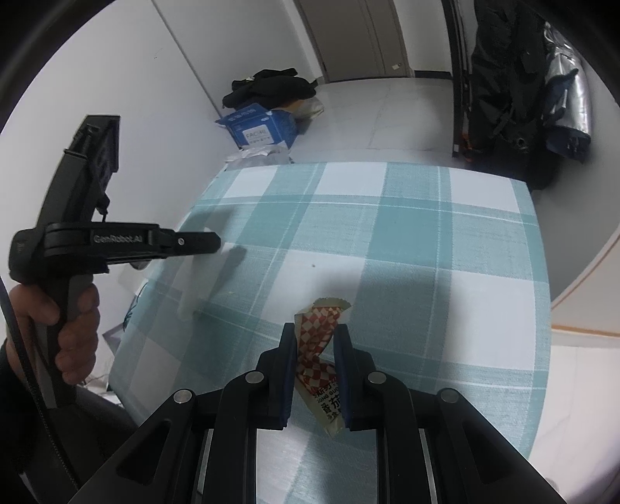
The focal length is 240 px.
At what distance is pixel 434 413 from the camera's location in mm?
60

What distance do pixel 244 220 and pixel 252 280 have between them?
8.8 centimetres

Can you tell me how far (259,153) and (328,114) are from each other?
2.168 feet

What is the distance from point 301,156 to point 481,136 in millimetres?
984

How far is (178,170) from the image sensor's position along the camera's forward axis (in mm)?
908

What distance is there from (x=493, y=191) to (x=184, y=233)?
28.8 cm

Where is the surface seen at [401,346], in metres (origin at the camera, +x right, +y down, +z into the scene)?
(0.059, 0.053, 0.151)

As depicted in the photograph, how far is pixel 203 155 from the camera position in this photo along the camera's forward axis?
100.7 cm

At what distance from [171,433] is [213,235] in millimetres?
170

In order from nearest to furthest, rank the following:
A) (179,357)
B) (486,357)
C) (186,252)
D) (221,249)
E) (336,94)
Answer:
(486,357)
(186,252)
(179,357)
(221,249)
(336,94)

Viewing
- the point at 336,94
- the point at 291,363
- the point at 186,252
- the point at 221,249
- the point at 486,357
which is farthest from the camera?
the point at 336,94

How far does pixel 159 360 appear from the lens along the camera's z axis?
207 mm

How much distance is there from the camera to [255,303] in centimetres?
20.8

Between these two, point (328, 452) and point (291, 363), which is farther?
point (328, 452)

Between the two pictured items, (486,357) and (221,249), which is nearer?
(486,357)

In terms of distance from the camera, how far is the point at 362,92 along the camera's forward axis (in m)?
1.457

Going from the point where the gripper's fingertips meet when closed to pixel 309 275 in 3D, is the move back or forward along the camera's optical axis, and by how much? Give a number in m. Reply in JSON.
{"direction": "forward", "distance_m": 0.076}

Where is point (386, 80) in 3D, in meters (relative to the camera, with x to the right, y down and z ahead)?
(0.611, -1.640, 1.537)

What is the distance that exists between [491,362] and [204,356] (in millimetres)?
236

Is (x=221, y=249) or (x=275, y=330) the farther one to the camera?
(x=221, y=249)

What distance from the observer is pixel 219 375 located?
18.1cm

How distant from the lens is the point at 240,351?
187 millimetres

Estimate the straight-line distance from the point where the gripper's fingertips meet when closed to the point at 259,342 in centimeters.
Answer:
7.8

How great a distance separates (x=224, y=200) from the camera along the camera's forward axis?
0.312 metres

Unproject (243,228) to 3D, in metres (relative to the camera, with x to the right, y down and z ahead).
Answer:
(-0.083, -0.047, 0.265)

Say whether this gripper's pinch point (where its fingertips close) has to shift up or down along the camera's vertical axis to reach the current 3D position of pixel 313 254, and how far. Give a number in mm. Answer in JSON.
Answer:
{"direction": "up", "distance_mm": 50}

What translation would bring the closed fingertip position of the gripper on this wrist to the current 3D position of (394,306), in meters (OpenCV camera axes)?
(0.056, -0.009, 0.039)
